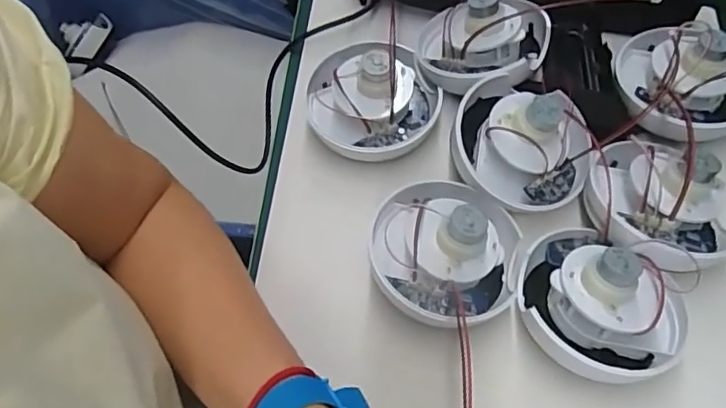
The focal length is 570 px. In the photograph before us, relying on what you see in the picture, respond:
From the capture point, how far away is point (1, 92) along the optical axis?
243 mm

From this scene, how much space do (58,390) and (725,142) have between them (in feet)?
1.52

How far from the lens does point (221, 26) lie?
2.818 feet

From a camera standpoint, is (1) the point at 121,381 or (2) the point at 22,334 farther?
(1) the point at 121,381

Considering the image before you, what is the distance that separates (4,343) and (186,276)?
0.424ft

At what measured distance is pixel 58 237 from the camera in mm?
243

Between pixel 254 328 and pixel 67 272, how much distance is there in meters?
0.12

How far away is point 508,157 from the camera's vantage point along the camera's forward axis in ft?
1.34

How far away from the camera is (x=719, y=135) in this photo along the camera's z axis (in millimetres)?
425

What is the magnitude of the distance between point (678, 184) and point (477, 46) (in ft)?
0.60

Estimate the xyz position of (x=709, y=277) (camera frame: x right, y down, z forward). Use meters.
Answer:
(0.234, 0.049, 0.382)

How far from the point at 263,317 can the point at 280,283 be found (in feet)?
0.26

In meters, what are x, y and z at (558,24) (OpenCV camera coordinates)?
(0.176, -0.162, 0.510)

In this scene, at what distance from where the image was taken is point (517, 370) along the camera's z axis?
1.228 feet

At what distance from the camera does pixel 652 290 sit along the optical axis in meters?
0.35

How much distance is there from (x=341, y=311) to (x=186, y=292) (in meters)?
0.12

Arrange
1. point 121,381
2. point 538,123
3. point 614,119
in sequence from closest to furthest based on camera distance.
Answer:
point 121,381, point 538,123, point 614,119

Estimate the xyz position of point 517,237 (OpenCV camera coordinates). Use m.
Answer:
(0.109, 0.023, 0.402)

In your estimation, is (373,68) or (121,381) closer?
(121,381)

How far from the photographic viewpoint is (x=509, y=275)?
0.40m

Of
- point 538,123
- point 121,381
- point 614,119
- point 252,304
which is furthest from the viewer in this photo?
point 614,119

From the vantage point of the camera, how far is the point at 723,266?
382 mm

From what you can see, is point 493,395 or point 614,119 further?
point 614,119
